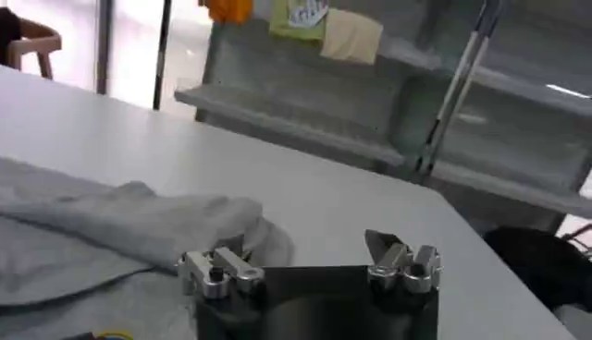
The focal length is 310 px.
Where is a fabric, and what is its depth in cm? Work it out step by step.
Pixel: (354, 32)
Opposite edges: (325, 32), (378, 42)
Apparent size = √((378 - 325)² + (42 - 32)²) = 54 px
Physical size ≈ 18.4 cm
Depth = focal length · physical size / apparent size = 310 · 18.4 / 54 = 105.6 cm
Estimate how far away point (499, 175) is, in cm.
136.4
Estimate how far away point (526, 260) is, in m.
1.21
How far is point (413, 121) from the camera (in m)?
1.36
